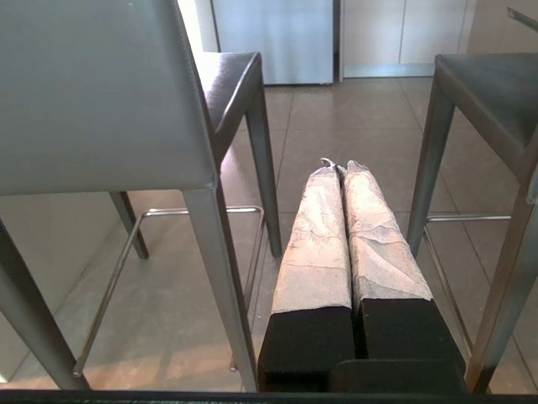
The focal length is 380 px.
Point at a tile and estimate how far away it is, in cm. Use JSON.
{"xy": [358, 103], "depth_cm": 199.0}
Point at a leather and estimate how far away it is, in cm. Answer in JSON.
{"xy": [498, 86], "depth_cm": 59.2}
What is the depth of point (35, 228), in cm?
88.9
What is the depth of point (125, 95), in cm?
36.8
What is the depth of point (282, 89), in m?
2.19
